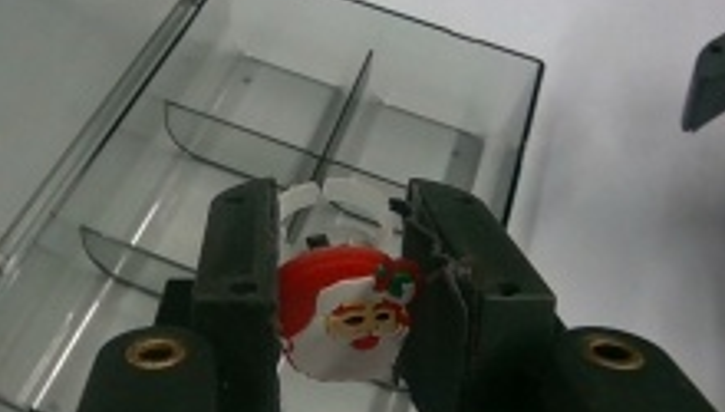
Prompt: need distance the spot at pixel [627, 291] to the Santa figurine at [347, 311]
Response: 203 mm

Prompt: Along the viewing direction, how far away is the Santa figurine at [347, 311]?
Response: 91 mm

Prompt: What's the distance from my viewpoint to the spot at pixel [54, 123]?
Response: 261 mm

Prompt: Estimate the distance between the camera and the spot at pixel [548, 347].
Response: 77 mm

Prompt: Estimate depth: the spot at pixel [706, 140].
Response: 324 mm

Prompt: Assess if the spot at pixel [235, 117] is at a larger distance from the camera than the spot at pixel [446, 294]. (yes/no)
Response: yes

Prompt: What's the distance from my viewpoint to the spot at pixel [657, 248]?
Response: 284 mm

